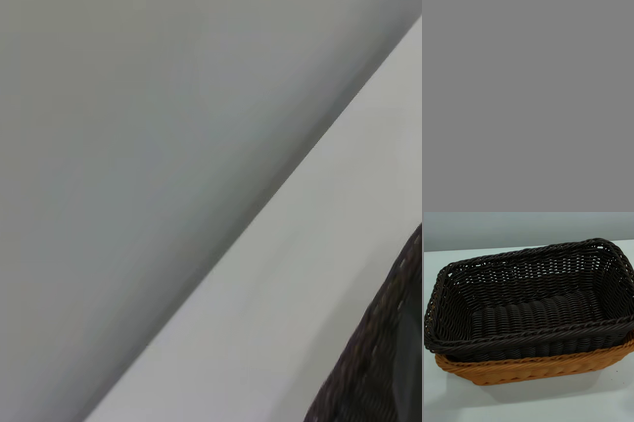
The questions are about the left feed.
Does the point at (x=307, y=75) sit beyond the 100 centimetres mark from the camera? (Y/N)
N
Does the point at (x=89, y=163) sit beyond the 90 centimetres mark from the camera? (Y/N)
N
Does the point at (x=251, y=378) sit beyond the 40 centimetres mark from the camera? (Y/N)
Y
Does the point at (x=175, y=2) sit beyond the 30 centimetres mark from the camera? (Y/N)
Y
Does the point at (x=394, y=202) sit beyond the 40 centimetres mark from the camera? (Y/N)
Y
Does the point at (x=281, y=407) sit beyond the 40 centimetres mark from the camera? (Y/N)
Y
